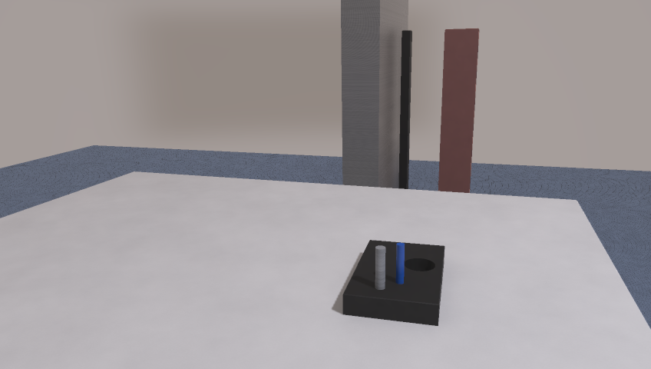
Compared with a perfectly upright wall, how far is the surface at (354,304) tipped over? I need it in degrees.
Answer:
0
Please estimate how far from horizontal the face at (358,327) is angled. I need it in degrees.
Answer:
0
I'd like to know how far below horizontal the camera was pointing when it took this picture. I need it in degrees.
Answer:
15
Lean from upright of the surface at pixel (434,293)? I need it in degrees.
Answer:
90
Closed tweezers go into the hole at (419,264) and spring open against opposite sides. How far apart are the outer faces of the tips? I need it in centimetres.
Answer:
2.3
